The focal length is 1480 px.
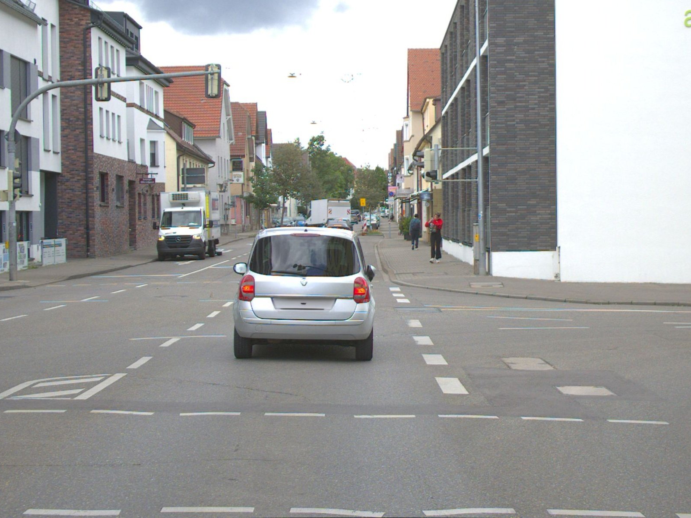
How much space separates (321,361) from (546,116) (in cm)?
2285

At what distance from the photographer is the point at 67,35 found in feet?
199

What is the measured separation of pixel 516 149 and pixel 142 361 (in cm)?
2337

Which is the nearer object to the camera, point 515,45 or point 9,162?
point 515,45

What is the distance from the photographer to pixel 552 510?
8.27 meters

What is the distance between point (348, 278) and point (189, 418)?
4826 millimetres

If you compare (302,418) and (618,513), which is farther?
(302,418)

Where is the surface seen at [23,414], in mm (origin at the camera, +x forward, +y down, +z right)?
(12396, 1291, -2688)

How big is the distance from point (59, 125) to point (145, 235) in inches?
597

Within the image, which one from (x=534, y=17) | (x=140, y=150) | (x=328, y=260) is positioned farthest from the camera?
(x=140, y=150)

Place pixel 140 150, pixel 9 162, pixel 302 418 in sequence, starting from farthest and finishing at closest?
pixel 140 150 > pixel 9 162 > pixel 302 418

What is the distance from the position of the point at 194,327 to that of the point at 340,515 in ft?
49.5

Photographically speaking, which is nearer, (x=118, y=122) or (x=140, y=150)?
(x=118, y=122)

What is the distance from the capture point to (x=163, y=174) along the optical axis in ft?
256

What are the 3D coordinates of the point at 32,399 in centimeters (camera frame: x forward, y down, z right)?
(1354, 127, -286)

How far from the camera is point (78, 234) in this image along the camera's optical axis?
201 ft

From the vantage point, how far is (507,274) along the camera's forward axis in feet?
129

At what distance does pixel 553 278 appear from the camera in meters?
39.2

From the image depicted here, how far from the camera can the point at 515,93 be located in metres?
39.2

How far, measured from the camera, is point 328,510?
8307 millimetres

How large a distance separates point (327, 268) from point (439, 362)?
1.95m

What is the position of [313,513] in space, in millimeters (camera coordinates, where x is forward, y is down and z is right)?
(8135, 1387, -173)

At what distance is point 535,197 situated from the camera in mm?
39299
